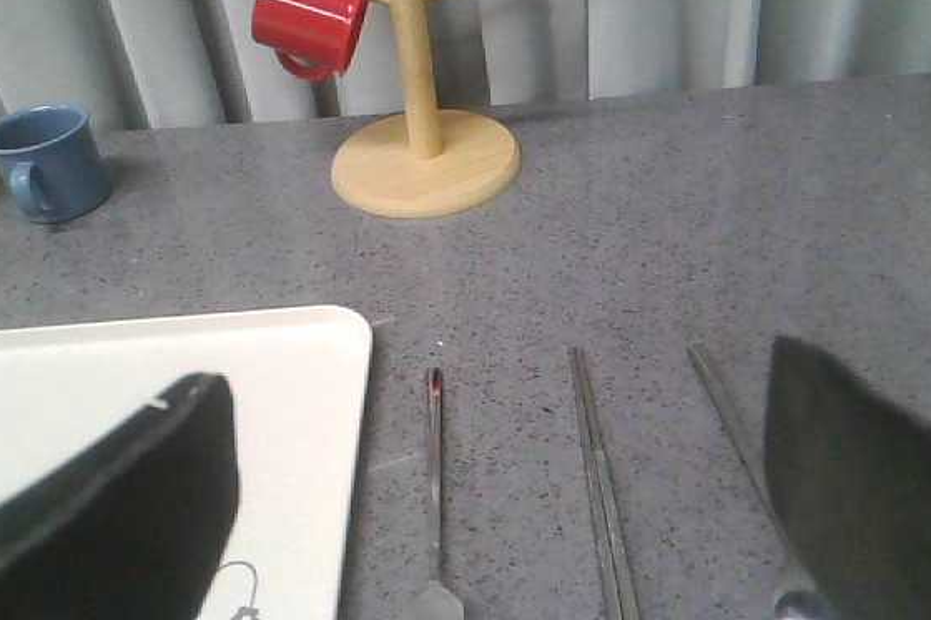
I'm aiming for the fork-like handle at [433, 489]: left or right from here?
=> left
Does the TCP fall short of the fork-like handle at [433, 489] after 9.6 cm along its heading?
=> Yes.
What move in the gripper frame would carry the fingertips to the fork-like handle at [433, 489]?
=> Left by 3.2 cm, down by 19.9 cm, forward by 22.5 cm.
